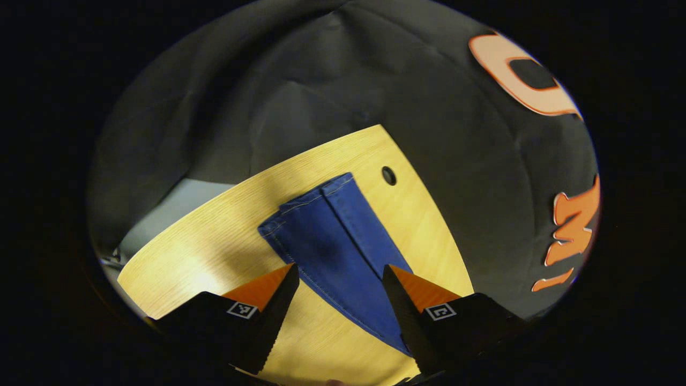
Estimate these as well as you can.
Depth reading at the light wooden table near (x=215, y=236), in cm? Just the number. -> 16.4
Estimate, in the real 3D scene, the distance from the surface at (x=417, y=307) to the light wooden table near (x=215, y=236). I need it in cm. Just the number. -> 22.1
Between the surface at (x=273, y=186) and the surface at (x=387, y=98), how far is it, in cm? Just the number. -> 44.0
what's the real distance the surface at (x=406, y=296) to the surface at (x=486, y=232)
I need it in cm. Just the number. -> 62.7
Estimate depth: the surface at (x=360, y=134). I need it in cm. Just the number. -> 42.1
